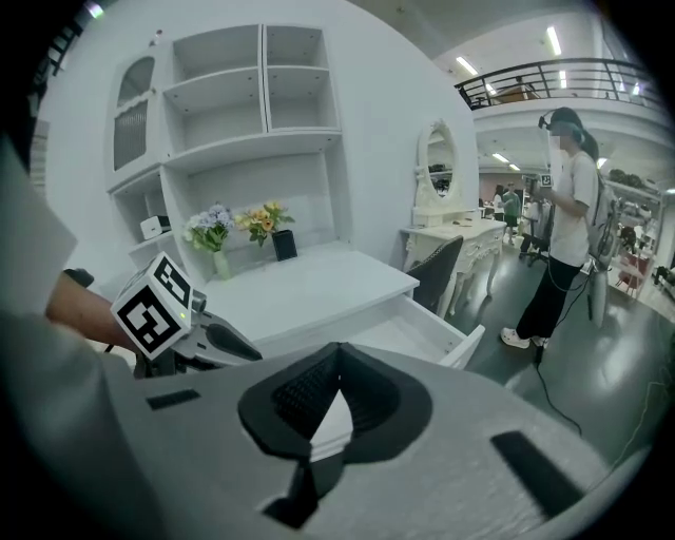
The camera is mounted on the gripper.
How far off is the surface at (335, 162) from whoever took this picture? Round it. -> 0.65 m
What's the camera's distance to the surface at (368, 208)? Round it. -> 0.96 m
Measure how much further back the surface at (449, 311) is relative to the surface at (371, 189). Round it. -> 0.29 m
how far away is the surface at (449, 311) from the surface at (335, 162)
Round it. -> 1.43 m
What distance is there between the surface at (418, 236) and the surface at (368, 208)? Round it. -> 0.39 m
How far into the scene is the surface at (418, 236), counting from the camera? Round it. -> 1.00 m
